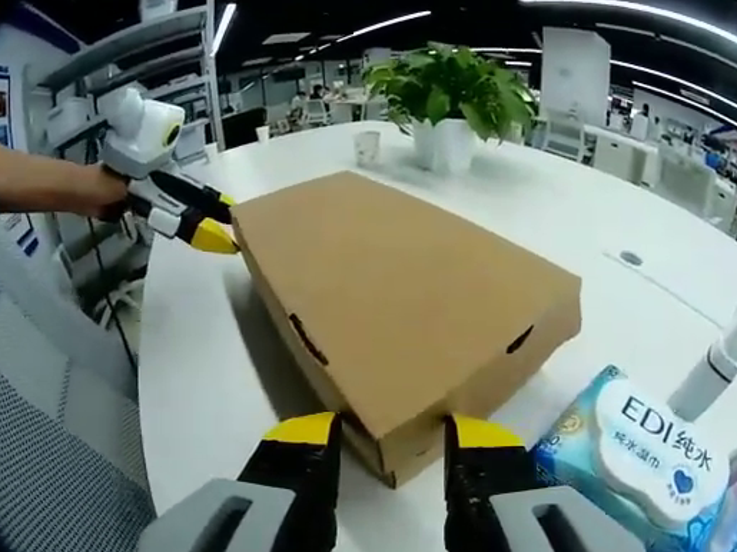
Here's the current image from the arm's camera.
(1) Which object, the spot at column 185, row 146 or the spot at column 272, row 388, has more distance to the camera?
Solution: the spot at column 185, row 146
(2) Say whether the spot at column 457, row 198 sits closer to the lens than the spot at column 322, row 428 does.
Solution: nope
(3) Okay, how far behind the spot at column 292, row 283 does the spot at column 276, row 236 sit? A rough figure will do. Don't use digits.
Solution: two inches
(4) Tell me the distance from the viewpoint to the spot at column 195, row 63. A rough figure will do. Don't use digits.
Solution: ninety-eight inches
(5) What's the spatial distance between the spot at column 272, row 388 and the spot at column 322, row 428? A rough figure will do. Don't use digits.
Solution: six inches
